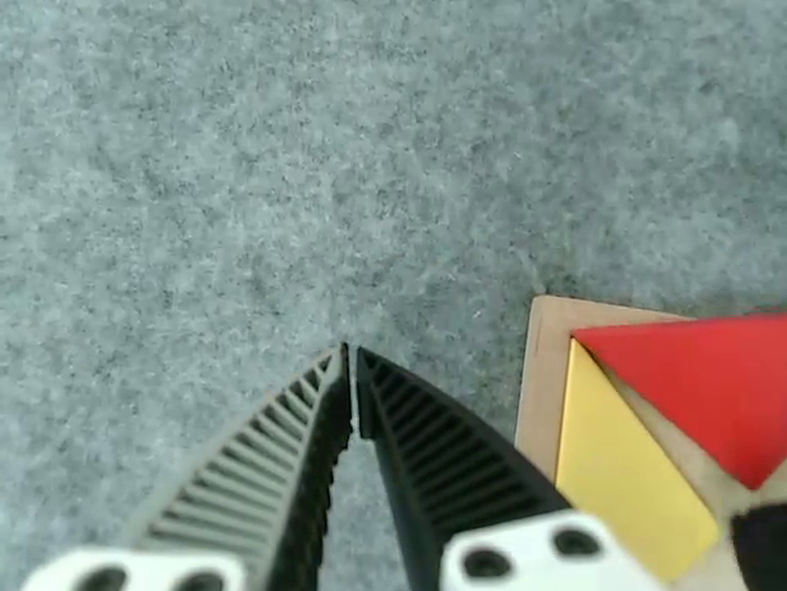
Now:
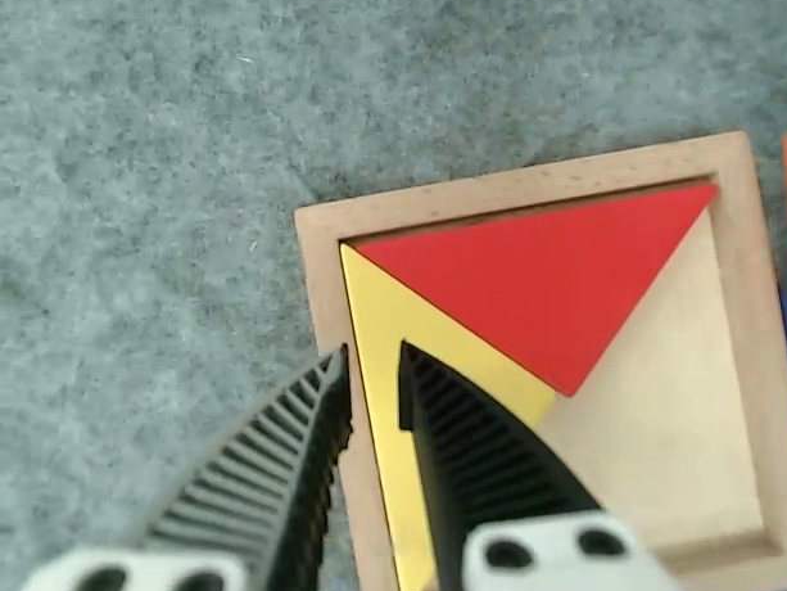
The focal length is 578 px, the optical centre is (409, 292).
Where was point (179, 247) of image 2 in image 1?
[413, 295]
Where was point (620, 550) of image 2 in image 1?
on the gripper
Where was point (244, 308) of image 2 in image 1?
[453, 367]
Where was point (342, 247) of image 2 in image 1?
[567, 342]
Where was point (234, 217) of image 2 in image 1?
[470, 284]
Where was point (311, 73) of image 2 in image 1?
[570, 185]
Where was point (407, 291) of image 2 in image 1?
[613, 400]
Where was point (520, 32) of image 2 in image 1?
[752, 208]
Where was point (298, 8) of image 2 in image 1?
[574, 128]
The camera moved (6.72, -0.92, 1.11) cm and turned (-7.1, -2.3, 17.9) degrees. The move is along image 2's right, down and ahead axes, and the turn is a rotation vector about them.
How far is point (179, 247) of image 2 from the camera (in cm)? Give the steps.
Same point in image 1: (413, 295)
Lens distortion: small
Corrected for the turn = (413, 295) rotated by (7.1, 2.3, -17.9) degrees = (426, 219)
Parallax in x = 426 - 179 = 247 px
Pixels from centre = 426 - 409 = 17 px
Depth = (focal length * move right - pixels from centre * move ahead) / parallax = (578 * 6.72 - 17 * 1.11) / 247 = (3884.16 - 18.87) / 247 = 3865.29 / 247 = 15.6 cm
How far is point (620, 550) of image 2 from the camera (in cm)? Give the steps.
Same point in image 1: it moves with the camera, so can't triangulate
Depth by eye: about 7.4 cm
